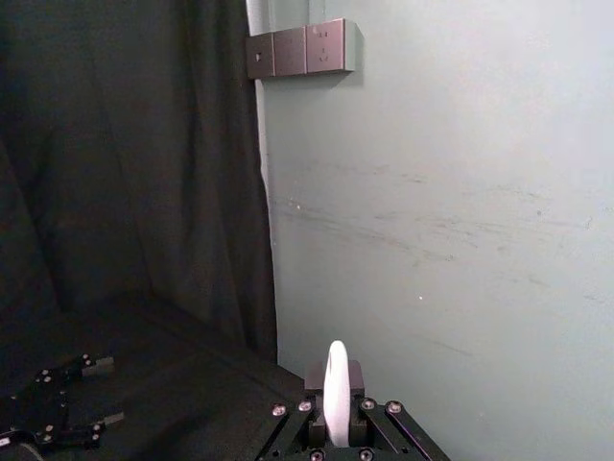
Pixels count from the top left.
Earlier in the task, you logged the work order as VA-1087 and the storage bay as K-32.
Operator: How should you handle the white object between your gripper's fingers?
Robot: Keep a gentle, steady grip on it and move slowly so it doesn't slip or get squashed.
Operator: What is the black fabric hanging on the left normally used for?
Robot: It is normally used to block light or screen off an area.
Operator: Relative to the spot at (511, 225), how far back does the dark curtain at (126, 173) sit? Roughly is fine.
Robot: 0.20 meters.
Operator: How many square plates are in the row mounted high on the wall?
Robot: There are three square plates in the row.
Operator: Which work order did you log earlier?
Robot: The work order I logged was VA-1087.
